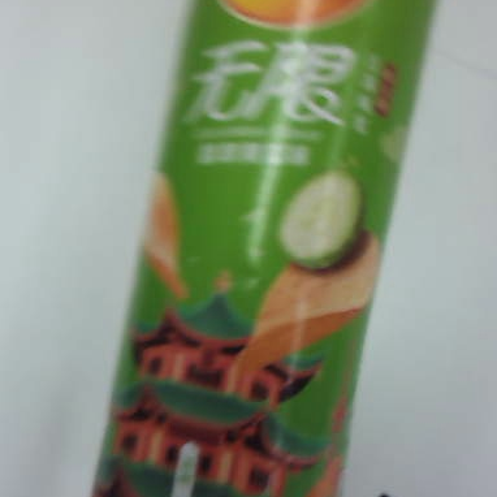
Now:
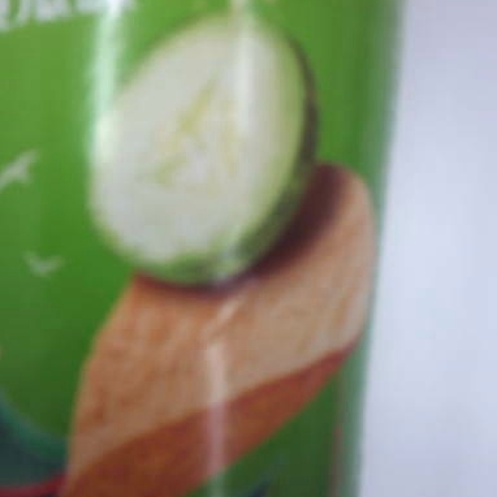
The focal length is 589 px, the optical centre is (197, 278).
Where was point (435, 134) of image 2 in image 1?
out of view
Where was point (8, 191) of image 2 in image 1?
moved
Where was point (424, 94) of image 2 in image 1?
out of view
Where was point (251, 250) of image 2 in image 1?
moved
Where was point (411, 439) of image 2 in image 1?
out of view
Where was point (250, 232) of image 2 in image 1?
moved
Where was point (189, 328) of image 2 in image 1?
moved
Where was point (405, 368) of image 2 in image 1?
out of view
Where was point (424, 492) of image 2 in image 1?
out of view
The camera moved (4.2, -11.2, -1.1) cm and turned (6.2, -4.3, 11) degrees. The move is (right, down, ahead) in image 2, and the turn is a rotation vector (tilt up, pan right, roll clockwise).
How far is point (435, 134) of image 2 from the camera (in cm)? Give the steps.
In image 1: out of view, so can't triangulate
Depth ≈ 20.5 cm
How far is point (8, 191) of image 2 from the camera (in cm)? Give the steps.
In image 1: it moved, so can't triangulate
Depth ≈ 5.5 cm
